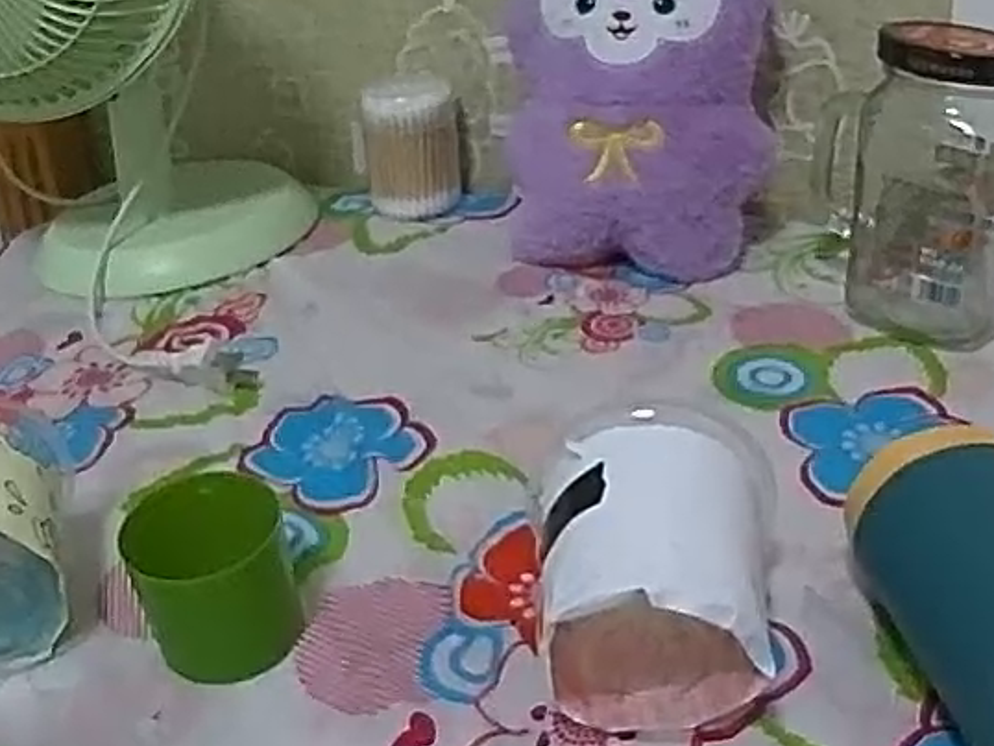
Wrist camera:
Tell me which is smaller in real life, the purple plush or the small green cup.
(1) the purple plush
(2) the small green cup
2

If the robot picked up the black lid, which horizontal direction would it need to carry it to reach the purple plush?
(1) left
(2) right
1

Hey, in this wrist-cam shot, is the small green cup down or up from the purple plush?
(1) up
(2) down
2

